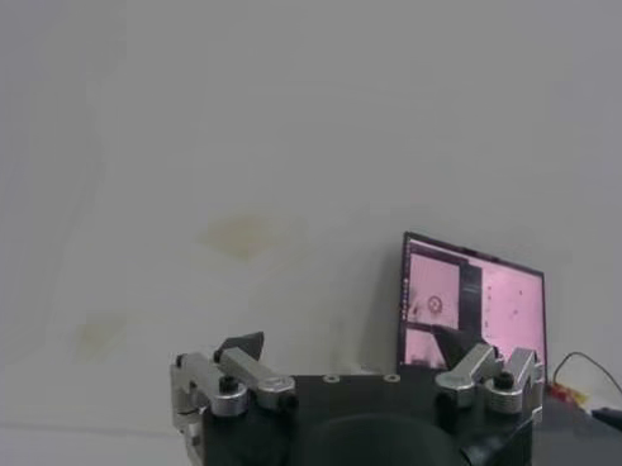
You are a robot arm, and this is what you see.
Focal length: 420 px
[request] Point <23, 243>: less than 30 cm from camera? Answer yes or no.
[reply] No
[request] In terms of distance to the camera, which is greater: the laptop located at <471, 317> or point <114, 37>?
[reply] The laptop located at <471, 317>
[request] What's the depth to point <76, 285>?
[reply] 60.1 cm
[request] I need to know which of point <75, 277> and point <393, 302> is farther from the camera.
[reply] Point <393, 302>
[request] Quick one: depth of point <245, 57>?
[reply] 66.6 cm
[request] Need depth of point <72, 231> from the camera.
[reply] 59.8 cm
